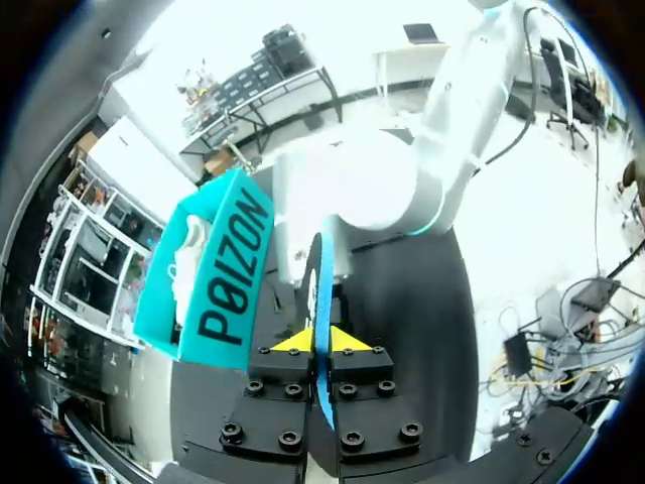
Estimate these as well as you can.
[INFO] the point at <166, 192> depth (from camera): 2348 millimetres
[INFO] the point at <187, 280> z distance from camera: 433 millimetres
[INFO] the point at <187, 280> to the point at <453, 243> dist: 566 millimetres
